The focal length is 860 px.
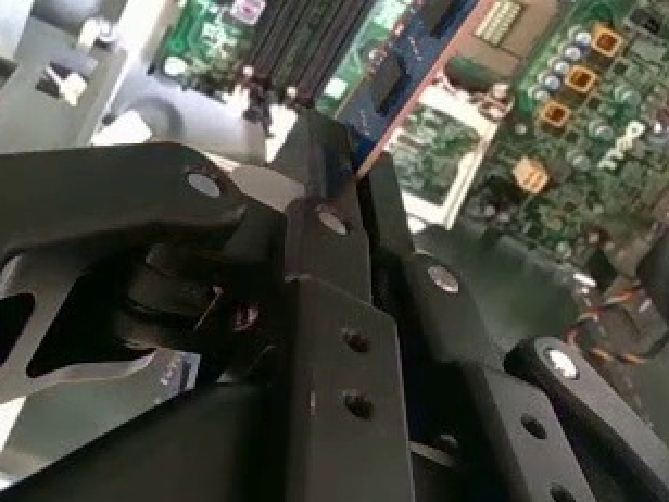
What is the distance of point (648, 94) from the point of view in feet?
1.236

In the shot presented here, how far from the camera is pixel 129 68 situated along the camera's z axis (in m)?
0.365

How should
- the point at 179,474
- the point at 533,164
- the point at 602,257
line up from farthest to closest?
the point at 602,257 → the point at 533,164 → the point at 179,474

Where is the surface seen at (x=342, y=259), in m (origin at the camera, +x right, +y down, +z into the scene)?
(0.001, 0.001, 0.108)

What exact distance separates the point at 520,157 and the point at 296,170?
27.0 centimetres

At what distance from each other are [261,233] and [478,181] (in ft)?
0.959

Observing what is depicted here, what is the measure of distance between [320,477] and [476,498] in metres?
0.021

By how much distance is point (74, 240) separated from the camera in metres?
0.090

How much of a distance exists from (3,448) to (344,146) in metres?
0.199

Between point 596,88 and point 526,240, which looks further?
point 526,240

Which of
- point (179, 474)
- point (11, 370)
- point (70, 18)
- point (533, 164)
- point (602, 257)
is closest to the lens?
point (179, 474)

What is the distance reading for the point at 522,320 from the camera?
37.3cm

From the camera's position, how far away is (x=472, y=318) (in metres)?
0.114

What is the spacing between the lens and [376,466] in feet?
0.248

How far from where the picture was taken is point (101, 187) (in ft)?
0.323

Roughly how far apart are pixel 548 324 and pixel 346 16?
159 mm

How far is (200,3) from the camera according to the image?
343mm

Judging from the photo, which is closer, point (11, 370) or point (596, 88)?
point (11, 370)

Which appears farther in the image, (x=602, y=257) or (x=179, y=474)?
(x=602, y=257)

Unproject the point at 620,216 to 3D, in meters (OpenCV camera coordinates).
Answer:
(0.135, -0.017, 0.410)

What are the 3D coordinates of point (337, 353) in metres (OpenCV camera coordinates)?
(0.000, 0.010, 0.088)

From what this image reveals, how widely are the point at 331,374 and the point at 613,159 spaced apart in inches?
13.34

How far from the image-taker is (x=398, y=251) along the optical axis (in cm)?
12.5
